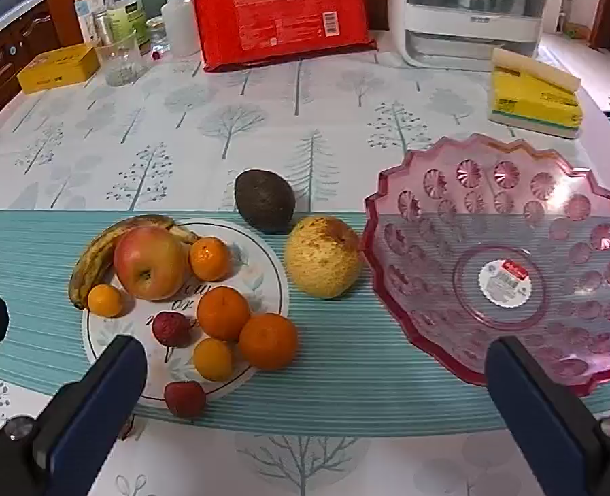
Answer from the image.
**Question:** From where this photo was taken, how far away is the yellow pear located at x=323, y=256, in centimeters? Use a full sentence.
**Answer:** The distance between the lens and the yellow pear located at x=323, y=256 is 33.0 centimeters.

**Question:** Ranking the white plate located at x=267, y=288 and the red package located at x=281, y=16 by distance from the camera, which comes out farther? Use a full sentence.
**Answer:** Of the white plate located at x=267, y=288 and the red package located at x=281, y=16, the one farther from the camera is the red package.

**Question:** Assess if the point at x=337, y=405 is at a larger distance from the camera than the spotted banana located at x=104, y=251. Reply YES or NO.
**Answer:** NO.

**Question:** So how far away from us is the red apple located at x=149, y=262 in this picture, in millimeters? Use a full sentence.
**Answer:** The red apple located at x=149, y=262 is at a depth of 343 millimeters.

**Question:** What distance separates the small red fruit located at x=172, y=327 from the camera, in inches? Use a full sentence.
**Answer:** The depth of the small red fruit located at x=172, y=327 is 12.9 inches.

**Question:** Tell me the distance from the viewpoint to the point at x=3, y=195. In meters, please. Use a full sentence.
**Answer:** The camera sees the point at x=3, y=195 at a depth of 0.493 meters.

